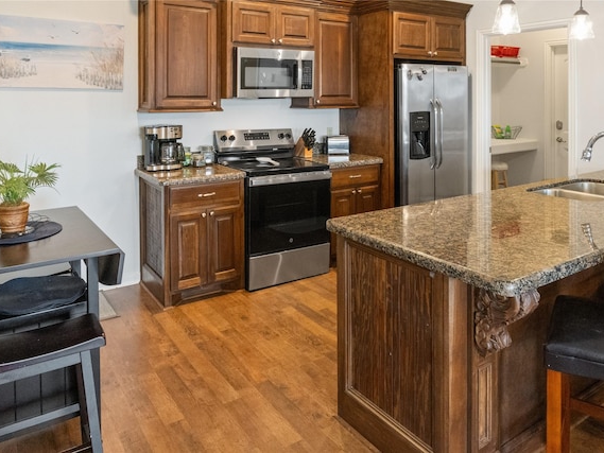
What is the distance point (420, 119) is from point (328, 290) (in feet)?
5.83

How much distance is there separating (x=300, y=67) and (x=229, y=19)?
2.38ft

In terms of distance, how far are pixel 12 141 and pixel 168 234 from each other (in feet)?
4.11

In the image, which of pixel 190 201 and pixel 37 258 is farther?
pixel 190 201

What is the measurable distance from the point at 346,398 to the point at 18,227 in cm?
158

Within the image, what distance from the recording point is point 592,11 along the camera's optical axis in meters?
3.88

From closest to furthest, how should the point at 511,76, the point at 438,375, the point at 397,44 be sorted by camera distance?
the point at 438,375 → the point at 397,44 → the point at 511,76

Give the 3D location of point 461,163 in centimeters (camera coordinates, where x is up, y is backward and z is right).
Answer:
(60, -492, 153)

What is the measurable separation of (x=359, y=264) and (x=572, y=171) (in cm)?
299

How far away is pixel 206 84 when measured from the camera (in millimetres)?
3898

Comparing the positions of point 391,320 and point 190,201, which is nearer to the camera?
point 391,320

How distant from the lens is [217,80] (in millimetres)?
3956

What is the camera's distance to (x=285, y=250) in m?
4.11

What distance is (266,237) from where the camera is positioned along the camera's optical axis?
13.1 feet

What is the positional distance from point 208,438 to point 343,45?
3581 millimetres

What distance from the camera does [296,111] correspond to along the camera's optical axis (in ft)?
15.6

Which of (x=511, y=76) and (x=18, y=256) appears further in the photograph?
(x=511, y=76)

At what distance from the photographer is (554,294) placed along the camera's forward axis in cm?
206

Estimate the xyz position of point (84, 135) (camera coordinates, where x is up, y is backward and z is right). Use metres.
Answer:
(0.68, -3.76, -1.62)

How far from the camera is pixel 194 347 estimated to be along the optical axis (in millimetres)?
3053

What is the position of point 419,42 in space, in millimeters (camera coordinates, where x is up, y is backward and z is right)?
(1639, -4562, 1051)

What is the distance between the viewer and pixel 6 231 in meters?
2.12

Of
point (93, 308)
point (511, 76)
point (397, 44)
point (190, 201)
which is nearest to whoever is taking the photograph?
point (93, 308)
